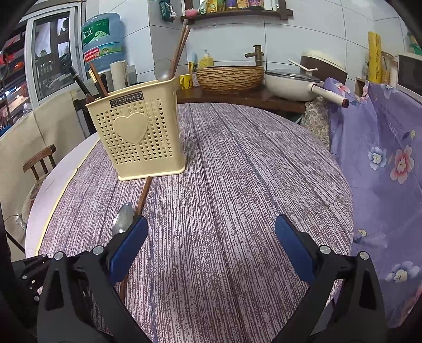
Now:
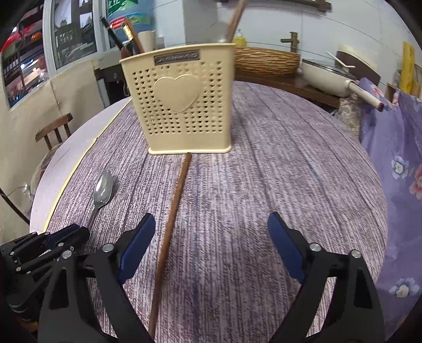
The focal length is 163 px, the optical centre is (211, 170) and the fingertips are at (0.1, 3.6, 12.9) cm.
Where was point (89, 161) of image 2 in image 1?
[72, 189]
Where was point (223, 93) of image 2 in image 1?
[166, 124]
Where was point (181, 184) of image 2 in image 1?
[141, 203]
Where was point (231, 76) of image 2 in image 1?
[171, 109]
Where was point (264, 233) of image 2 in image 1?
[207, 238]
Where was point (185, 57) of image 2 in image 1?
[132, 98]
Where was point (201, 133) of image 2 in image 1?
[156, 159]
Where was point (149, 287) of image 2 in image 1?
[118, 285]
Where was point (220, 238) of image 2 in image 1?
[170, 244]
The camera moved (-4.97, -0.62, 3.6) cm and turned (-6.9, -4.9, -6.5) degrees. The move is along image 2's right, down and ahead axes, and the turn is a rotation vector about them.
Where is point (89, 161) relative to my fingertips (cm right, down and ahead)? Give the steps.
Match in image 1: (72, 189)
Lens distortion: too large to triangulate
Depth by eye ≈ 24.7 cm
Right of the camera ≈ -23.3 cm
Down from the camera ≈ -1.7 cm
From the fingertips = (right, down, depth) - fingertips = (-23.3, -1.7, 24.7) - (0.1, 3.6, 12.9) = (-23.4, -5.3, 11.8) cm
Would the fingertips close on that exact spot? no
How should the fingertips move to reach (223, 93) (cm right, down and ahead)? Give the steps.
Match in image 1: (166, 124)
Lens distortion: too large to triangulate
Depth by eye ≈ 17.7 cm
Right of the camera ≈ 1.4 cm
Down from the camera ≈ -9.1 cm
From the fingertips = (right, down, depth) - fingertips = (1.4, -9.1, 17.7) - (0.1, 3.6, 12.9) = (1.3, -12.7, 4.8) cm
Would the fingertips close on that exact spot? no
